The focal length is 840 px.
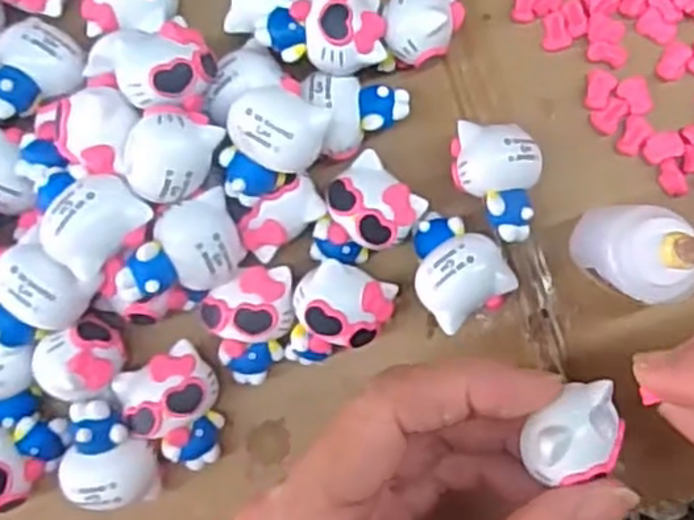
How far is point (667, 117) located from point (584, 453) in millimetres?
111

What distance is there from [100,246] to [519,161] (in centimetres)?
11.5

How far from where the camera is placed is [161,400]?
250 mm

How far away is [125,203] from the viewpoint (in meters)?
0.234

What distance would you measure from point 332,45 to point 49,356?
4.59 inches

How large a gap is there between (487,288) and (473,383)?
4.5cm

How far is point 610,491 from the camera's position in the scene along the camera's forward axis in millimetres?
195

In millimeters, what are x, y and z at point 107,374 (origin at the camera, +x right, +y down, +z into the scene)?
(-66, 32, 257)

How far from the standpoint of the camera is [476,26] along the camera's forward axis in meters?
0.259

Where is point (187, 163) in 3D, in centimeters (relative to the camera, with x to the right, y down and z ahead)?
(-4.1, -2.6, 23.0)

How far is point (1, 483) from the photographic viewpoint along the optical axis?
259 mm

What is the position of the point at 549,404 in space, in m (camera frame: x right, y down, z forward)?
(0.049, 0.035, 0.202)

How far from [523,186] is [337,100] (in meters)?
0.059

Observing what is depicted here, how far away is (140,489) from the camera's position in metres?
0.259

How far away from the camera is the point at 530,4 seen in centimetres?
25.2

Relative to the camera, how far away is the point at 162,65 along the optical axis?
0.233 m

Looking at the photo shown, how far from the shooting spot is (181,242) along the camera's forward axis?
0.237 metres
